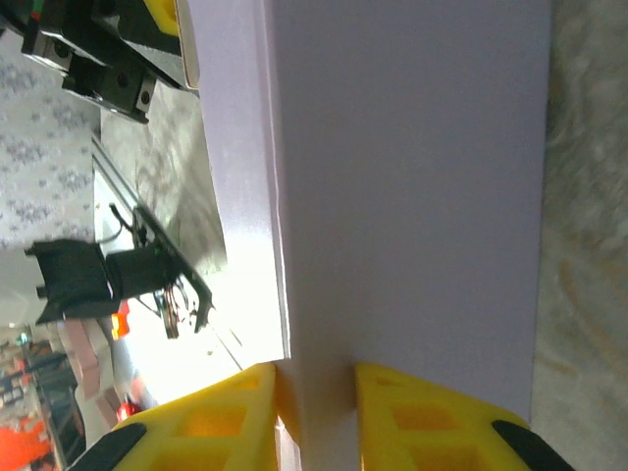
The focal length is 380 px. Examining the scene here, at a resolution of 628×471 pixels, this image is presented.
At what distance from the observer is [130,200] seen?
565 mm

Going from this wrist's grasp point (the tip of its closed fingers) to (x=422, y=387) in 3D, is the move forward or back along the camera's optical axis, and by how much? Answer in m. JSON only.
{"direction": "back", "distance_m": 0.017}

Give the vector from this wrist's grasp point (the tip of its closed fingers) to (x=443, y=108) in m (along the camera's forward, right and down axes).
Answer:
(0.022, 0.037, -0.074)

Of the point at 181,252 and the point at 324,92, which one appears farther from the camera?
the point at 181,252

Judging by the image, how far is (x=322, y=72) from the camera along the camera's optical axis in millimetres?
84

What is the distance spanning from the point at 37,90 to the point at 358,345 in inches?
26.73

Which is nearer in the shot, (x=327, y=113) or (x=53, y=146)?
(x=327, y=113)

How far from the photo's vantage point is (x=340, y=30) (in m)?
0.085

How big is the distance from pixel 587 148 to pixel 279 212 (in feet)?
0.458

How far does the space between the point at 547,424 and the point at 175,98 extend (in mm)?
414

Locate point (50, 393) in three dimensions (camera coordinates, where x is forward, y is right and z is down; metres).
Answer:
(3.004, -2.098, 1.253)

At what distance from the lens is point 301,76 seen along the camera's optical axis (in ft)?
0.267

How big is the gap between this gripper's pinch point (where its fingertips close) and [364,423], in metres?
0.029

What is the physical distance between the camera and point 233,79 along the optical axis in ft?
0.291

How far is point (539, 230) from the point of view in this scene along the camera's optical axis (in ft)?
0.542

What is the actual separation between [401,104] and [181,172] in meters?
0.366

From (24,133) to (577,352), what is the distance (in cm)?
73.3

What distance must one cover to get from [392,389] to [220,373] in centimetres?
41.5

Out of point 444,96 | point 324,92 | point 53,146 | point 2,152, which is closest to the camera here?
point 324,92

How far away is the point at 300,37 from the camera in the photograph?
0.080m

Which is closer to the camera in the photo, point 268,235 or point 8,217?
point 268,235

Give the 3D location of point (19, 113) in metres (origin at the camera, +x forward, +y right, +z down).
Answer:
(0.566, -0.442, -0.183)

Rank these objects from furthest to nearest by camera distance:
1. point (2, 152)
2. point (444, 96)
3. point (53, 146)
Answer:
point (53, 146) > point (2, 152) > point (444, 96)

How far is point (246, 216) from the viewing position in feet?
0.308

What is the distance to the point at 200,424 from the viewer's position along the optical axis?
7.2 centimetres

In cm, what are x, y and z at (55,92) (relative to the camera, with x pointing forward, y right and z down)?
(58.1, -39.8, -22.0)

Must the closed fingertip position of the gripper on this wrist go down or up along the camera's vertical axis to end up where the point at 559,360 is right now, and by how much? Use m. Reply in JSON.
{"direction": "down", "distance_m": 0.022}
